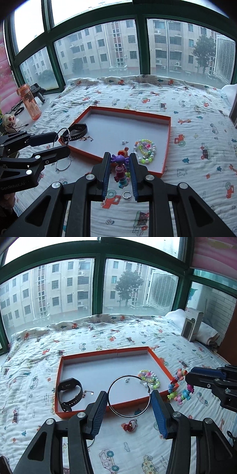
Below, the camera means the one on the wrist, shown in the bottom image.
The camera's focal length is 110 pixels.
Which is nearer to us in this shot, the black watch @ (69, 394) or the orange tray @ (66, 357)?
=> The black watch.
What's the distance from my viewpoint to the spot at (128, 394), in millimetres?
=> About 269 millimetres.
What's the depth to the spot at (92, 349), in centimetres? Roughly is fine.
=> About 42 centimetres.
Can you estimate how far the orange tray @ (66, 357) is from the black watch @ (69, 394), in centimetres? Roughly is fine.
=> About 13 centimetres.
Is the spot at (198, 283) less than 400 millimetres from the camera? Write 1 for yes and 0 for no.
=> 0
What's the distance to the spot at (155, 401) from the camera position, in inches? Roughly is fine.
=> About 4 inches.
